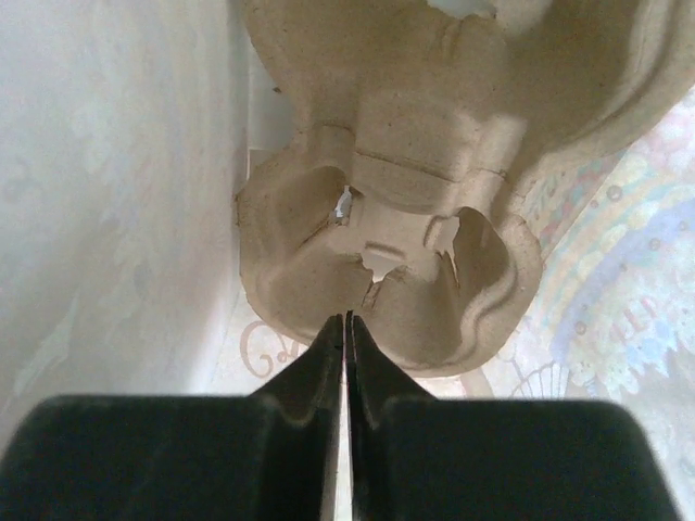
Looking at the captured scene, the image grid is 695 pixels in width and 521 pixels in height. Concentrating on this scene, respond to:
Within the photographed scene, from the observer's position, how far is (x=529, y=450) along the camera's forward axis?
1.24 inches

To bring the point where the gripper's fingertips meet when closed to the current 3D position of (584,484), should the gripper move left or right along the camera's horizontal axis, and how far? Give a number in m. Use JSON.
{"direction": "right", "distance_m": 0.018}

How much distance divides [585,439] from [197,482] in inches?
1.14

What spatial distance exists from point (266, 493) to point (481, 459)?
0.058 ft

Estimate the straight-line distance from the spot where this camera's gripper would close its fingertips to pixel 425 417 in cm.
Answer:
11.7

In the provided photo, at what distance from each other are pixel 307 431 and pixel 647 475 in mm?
29

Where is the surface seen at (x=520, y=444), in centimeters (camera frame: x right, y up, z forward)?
(1.3, -1.3, 3.2)

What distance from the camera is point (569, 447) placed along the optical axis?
1.24 inches

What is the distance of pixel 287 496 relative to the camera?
0.156ft

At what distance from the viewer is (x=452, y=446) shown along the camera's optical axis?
0.032 m

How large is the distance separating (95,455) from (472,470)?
2.8 cm

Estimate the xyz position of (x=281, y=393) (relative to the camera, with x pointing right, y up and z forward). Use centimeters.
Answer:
(-1.2, -2.3, 7.8)

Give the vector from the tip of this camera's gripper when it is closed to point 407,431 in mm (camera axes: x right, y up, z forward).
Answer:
(6, 6, -117)

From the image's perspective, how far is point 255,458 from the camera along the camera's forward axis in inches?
1.26

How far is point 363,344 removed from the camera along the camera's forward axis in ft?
0.356

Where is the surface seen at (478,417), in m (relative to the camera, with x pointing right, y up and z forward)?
(0.010, -0.012, 0.033)

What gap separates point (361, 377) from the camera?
0.087 meters

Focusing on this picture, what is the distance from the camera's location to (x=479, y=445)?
0.032 metres

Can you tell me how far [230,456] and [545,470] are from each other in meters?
0.023

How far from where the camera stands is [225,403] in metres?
0.034
